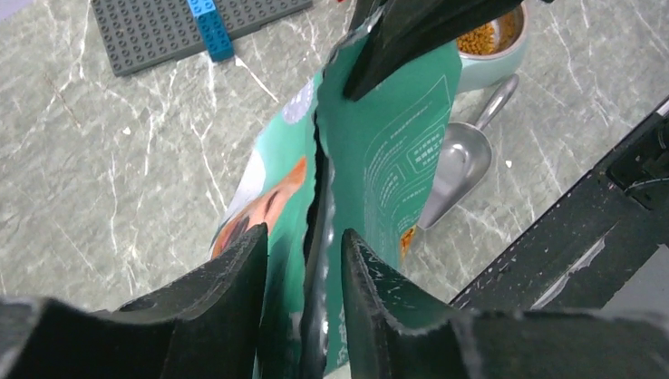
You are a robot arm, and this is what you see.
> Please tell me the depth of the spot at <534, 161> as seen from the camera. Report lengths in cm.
Approximately 51.0 cm
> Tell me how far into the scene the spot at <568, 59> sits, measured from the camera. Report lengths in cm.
Approximately 54.9 cm
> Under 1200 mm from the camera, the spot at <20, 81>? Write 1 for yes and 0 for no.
1
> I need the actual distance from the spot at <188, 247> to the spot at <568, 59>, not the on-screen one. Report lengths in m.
Approximately 0.570 m
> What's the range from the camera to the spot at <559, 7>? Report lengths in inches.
Approximately 22.4 in
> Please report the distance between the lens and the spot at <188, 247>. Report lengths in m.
Approximately 0.474 m
